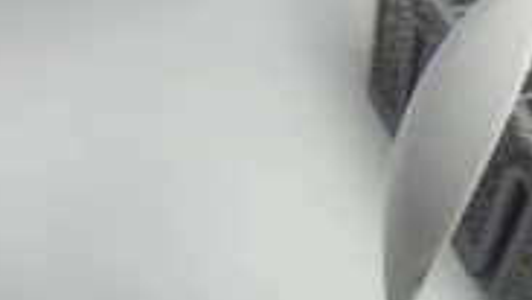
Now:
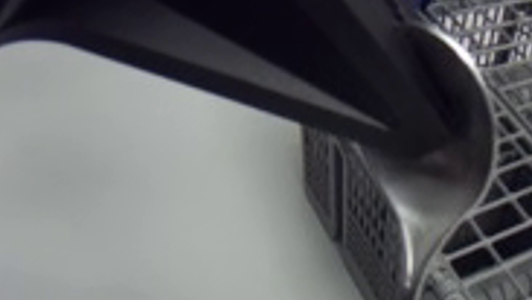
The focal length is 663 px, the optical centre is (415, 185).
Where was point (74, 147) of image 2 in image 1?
[133, 34]
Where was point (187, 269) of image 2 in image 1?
[244, 153]
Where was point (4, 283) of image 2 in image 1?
[49, 156]
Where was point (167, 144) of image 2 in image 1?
[230, 38]
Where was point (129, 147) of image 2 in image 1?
[191, 38]
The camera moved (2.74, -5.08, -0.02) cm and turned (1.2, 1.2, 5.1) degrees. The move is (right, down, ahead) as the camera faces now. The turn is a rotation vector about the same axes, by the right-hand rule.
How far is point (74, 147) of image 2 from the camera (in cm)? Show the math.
Same point in image 1: (133, 34)
Lens distortion: too large to triangulate
Depth ≈ 42.4 cm
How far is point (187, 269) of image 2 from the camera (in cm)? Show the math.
Same point in image 1: (244, 153)
Lens distortion: too large to triangulate
Depth ≈ 37.2 cm
